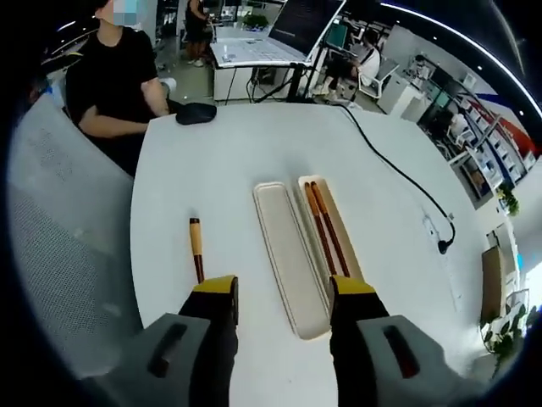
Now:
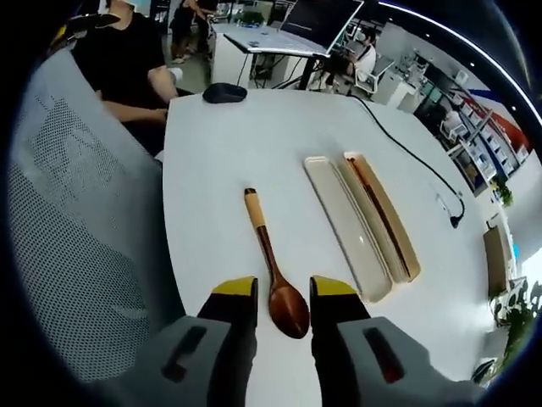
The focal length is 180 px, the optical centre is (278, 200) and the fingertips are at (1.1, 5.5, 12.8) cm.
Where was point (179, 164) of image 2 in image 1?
[143, 189]
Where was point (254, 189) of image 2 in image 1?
[197, 219]
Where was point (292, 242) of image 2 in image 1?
[225, 270]
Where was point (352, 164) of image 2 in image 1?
[311, 190]
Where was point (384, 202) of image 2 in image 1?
[340, 231]
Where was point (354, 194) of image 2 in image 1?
[304, 223]
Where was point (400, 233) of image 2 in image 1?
[352, 267]
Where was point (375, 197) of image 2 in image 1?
[331, 225]
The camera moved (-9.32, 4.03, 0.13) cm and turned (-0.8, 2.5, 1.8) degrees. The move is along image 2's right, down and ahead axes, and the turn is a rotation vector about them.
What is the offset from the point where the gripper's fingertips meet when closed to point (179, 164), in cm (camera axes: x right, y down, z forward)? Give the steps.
Same point in image 1: (143, 189)
Lens distortion: too large to triangulate
Estimated depth ~ 23.9 cm
Right of the camera ~ -15.0 cm
Down from the camera ~ -5.3 cm
Offset = (right, down, depth) - fingertips = (-15.0, -5.3, 23.9) - (1.1, 5.5, 12.8) = (-16.1, -10.8, 11.1) cm
If I closed now, would that point be between the fingertips? no
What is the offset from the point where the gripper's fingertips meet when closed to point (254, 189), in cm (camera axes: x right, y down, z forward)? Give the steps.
Same point in image 1: (197, 219)
Lens distortion: too large to triangulate
Estimated depth ~ 23.6 cm
Right of the camera = (x - centre x) * depth / focal length = (254 - 278) * 23.6 / 180 = -3.1 cm
Down from the camera = (y - centre y) * depth / focal length = (189 - 200) * 23.6 / 180 = -1.4 cm
Offset = (right, down, depth) - fingertips = (-3.1, -1.4, 23.6) - (1.1, 5.5, 12.8) = (-4.2, -6.9, 10.8) cm
If I closed now, would that point be between the fingertips? no
